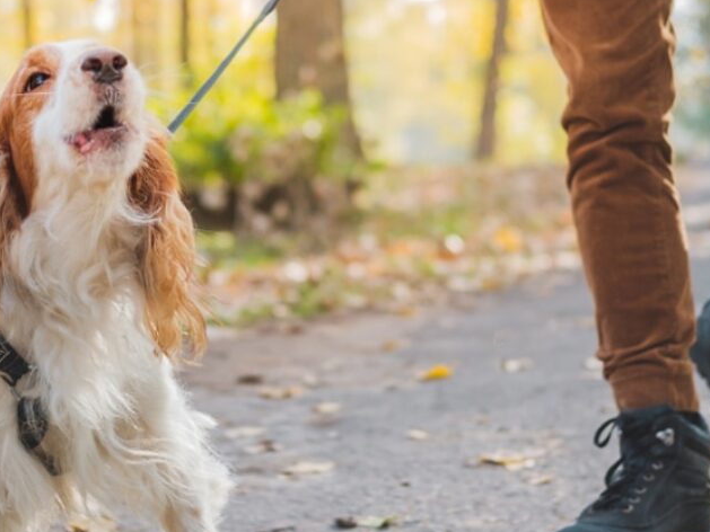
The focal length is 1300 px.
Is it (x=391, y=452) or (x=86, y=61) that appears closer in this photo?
(x=86, y=61)

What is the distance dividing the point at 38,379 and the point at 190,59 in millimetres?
18428

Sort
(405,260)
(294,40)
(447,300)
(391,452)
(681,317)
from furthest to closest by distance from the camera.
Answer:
(294,40), (405,260), (447,300), (391,452), (681,317)

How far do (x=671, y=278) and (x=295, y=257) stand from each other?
7.19 metres

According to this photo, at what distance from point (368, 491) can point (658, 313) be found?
3.97 feet

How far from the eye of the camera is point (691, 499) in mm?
2919

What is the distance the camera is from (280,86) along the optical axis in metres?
13.0

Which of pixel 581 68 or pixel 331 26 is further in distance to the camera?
pixel 331 26

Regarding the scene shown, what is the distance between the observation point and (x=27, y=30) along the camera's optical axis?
72.6 ft

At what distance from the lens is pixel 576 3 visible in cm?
297

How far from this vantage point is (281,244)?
10657mm

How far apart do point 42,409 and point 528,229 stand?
10889mm

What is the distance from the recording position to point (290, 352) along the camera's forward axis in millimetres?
6448

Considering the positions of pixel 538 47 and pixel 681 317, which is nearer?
pixel 681 317

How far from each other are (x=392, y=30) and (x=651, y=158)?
162 feet

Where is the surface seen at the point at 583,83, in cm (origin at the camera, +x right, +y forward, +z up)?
(51, 297, 41)

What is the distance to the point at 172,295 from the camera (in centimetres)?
278

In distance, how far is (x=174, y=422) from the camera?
2.84 meters

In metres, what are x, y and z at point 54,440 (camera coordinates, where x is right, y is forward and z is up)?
(-0.63, 2.70, -0.37)

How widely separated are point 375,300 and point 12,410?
5607 mm

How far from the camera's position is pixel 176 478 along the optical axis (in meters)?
2.78

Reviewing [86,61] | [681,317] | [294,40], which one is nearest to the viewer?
[86,61]

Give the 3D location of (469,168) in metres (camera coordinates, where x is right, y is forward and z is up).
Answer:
(1.83, 21.11, 1.57)
